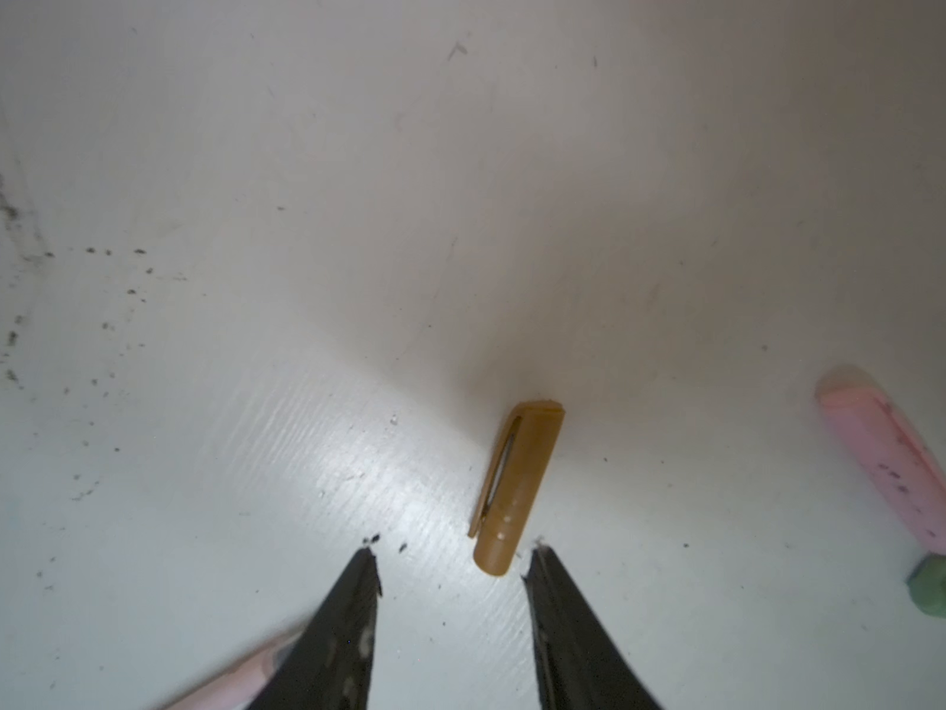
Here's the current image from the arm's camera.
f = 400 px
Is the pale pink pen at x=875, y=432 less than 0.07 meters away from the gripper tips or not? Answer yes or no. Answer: No.
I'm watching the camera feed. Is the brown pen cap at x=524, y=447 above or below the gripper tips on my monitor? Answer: The brown pen cap at x=524, y=447 appears above the gripper tips in the shot.
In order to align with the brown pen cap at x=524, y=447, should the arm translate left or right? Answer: Horizontally, the brown pen cap at x=524, y=447 is offset from the gripper to the right.
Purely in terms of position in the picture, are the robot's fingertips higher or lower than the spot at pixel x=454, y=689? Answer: In the picture, the robot's fingertips appear higher than the spot at pixel x=454, y=689.
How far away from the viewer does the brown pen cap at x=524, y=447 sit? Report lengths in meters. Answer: The distance between the lens and the brown pen cap at x=524, y=447 is 0.13 meters.
